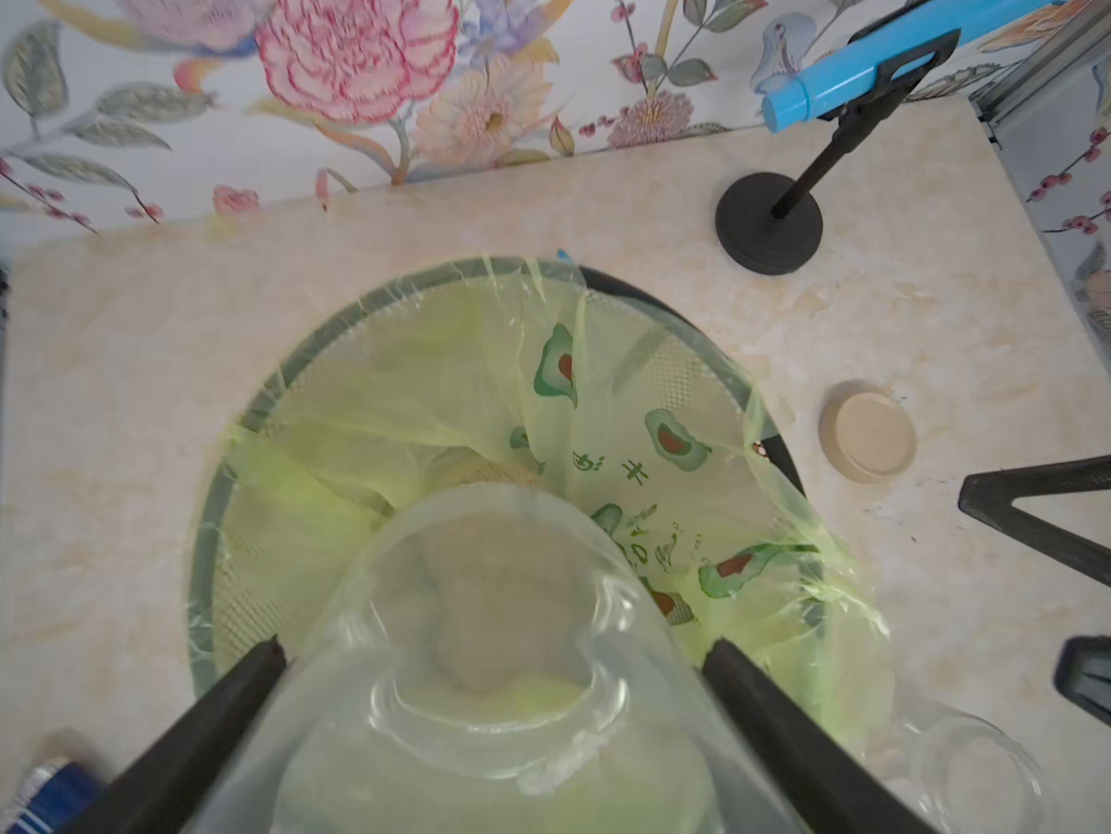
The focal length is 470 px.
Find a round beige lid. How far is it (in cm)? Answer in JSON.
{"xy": [868, 435], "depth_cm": 44.6}
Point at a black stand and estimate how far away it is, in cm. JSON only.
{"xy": [770, 220], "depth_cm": 49.7}
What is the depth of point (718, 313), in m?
0.488
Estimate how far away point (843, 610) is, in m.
0.167
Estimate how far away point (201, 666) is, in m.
0.162
